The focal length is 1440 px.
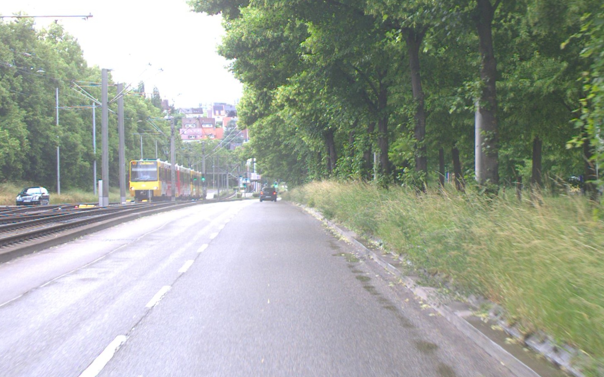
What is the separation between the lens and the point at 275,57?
144 ft

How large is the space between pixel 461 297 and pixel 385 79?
29.7 meters

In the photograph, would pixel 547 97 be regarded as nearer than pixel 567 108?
Yes

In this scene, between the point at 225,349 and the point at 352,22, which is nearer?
the point at 225,349

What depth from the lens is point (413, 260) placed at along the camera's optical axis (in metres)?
22.5

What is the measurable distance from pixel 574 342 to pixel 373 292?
7260 millimetres

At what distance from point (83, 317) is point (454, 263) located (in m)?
4.96

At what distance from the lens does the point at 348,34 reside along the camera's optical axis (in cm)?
3480

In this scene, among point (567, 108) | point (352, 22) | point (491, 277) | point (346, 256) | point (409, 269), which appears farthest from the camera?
point (567, 108)

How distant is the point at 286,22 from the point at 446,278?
19051 mm

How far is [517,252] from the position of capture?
518 inches

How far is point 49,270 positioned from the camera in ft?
70.5

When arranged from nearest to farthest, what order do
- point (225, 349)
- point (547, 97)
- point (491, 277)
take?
1. point (225, 349)
2. point (491, 277)
3. point (547, 97)

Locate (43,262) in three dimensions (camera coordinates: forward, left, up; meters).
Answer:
(23.35, 4.19, -1.20)

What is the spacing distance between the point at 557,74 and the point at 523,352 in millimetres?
30644

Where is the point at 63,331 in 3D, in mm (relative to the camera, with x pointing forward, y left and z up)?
(13285, 2207, -1316)

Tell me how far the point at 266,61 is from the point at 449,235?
86.3 feet

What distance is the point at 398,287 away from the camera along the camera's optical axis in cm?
1919

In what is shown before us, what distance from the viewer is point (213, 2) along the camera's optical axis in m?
34.3

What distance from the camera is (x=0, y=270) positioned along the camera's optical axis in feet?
70.0

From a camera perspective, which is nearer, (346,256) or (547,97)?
(346,256)

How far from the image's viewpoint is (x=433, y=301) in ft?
54.7

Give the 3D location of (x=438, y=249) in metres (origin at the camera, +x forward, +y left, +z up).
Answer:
(19.18, -1.81, -0.80)
